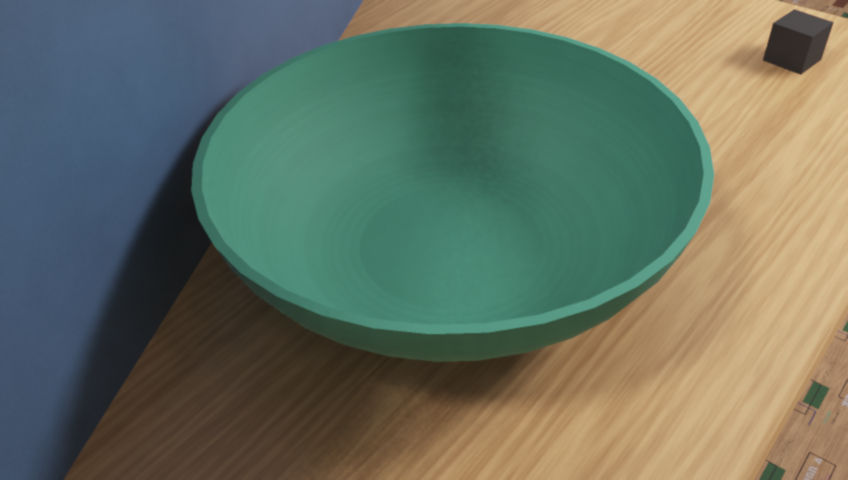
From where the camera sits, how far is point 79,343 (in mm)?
219

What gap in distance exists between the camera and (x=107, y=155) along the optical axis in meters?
0.22

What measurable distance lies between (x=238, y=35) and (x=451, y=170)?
0.303ft

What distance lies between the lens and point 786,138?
32.4 cm

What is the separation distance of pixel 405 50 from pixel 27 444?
0.19 metres

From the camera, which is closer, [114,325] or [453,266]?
[114,325]

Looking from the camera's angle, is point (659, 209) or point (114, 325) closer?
point (114, 325)

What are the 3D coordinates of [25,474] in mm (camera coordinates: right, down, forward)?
(-100, 59, 203)

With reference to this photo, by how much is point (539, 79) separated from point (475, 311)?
102 mm

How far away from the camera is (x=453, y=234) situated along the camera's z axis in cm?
28.2

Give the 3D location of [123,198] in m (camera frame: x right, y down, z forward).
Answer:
(-0.086, -0.012, 0.231)

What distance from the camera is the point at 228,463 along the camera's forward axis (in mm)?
221

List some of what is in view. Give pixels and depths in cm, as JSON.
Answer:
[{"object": "bowl", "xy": [452, 188], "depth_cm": 30.1}]

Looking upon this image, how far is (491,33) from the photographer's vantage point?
0.31 metres

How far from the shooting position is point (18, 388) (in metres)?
0.20

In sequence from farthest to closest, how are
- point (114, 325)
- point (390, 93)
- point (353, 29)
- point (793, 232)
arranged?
point (353, 29) > point (390, 93) > point (793, 232) > point (114, 325)

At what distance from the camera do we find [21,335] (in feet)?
0.64

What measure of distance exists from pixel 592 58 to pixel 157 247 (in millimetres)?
164
